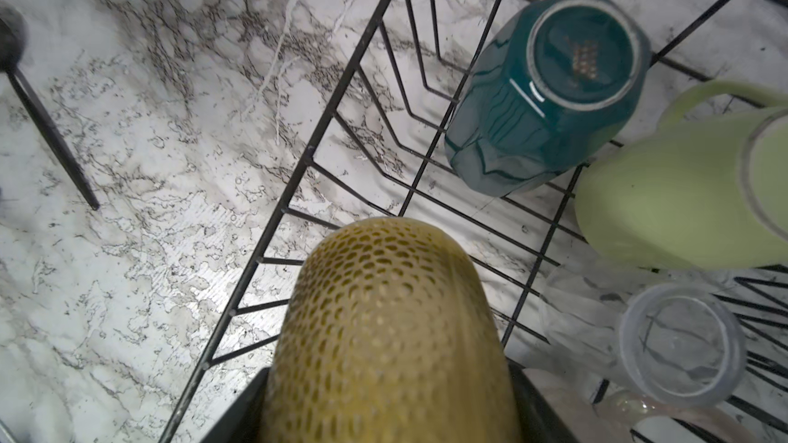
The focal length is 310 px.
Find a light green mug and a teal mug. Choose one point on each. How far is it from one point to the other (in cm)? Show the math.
Light green mug: pixel (719, 193), depth ≈ 13.5 cm
Teal mug: pixel (551, 92), depth ≈ 12.8 cm
Gap across the image ≈ 8.8 cm
Depth gap = 13.5 − 12.8 = 0.7 cm
Straight-line distance = √(gap across the image² + depth gap²) = √(8.8² + 0.7²) = 8.8 cm
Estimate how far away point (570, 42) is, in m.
0.128
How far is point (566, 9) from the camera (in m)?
0.129
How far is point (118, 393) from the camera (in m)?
0.263
